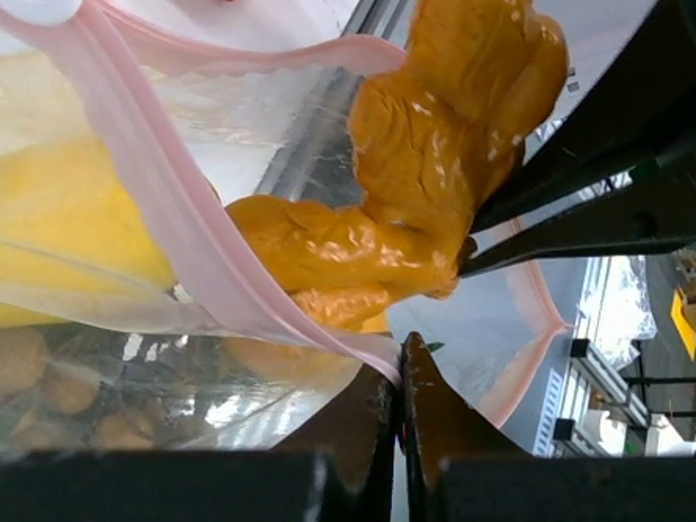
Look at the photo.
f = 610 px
### How far off is the point at [665, 471] from whoever took this picture in centimeters?
3.2

### Using depth, how far is the point at [416, 409] from the point at [668, 435] in centimeters?
103.2

### The point at [419, 417] and the point at [692, 303]: which is further from the camera?
point at [692, 303]

### What's the camera's distance to the point at [416, 409] in centimeters?
9.6

### Which is nearest the camera out of the point at [480, 438] and the point at [668, 435]?
point at [480, 438]

### depth of the point at [558, 149]
(in centimeters)
16.8

